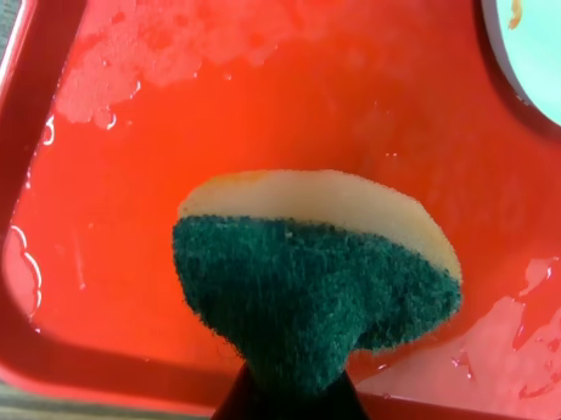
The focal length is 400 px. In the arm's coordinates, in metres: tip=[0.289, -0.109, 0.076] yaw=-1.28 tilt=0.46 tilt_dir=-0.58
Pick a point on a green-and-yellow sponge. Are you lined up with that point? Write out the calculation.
Green-and-yellow sponge: pixel (313, 274)
Where the gripper would land: (222, 264)
Error right in the image ≈ -0.005 m (as if seen from straight overhead; perspective puts the point's pixel right of the landing spot)
Error up in the image ≈ 0.029 m (as if seen from straight overhead; perspective puts the point's pixel below the landing spot)
Image right, in the arm's axes = (cos(yaw), sin(yaw)) = (cos(-1.28), sin(-1.28)) = (0.287, -0.958)
Image up, in the arm's axes = (-sin(yaw), cos(yaw)) = (0.958, 0.287)
Move = error right × image right + error up × image up = -0.005 × (0.287, -0.958) + 0.029 × (0.958, 0.287) = (0.026, 0.013) m
Target = tip + move = (0.289, -0.109) + (0.026, 0.013) = (0.315, -0.096) m
Distance to move = √(0.026² + 0.013²) = 0.029 m
Lined up (within 0.02 m)? 0.029 ≥ 0.02, so no
